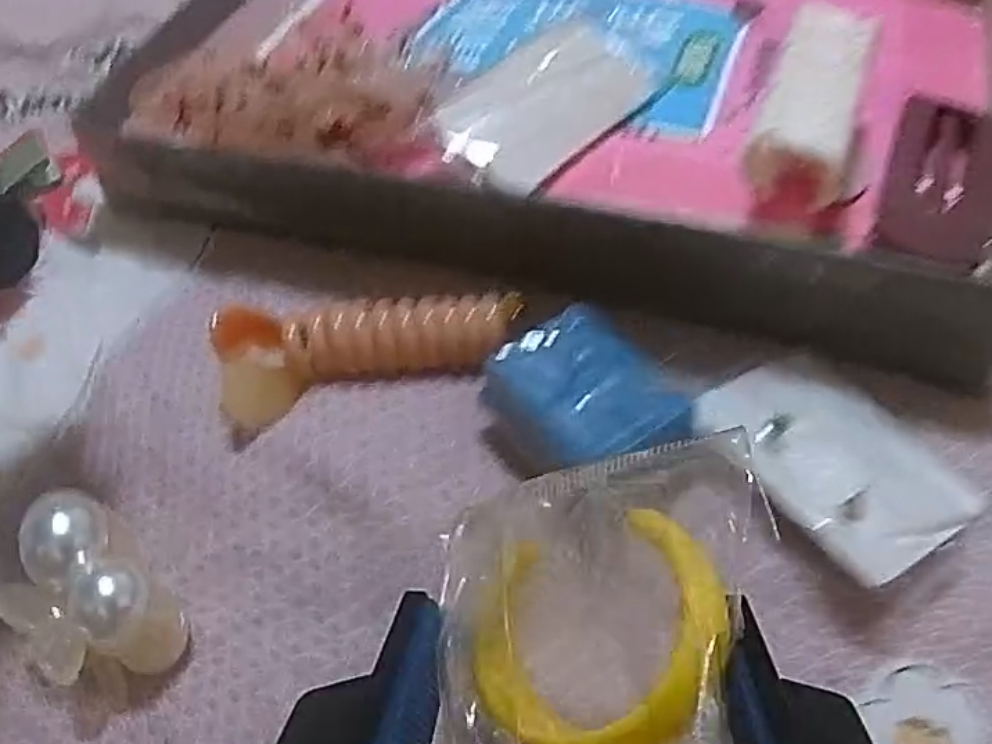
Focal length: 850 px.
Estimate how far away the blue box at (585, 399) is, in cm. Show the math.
Real size ~ 3.4 cm
Opposite edges: (518, 448), (645, 356)
Size in pixels = sqrt((645 - 518)**2 + (448 - 356)**2) = 157 px
Depth = focal length * real size / size in pixels = 850 * 3.4 / 157 = 18.4 cm
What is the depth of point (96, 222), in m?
0.269
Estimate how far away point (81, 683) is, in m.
0.166
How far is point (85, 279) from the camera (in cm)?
24.9
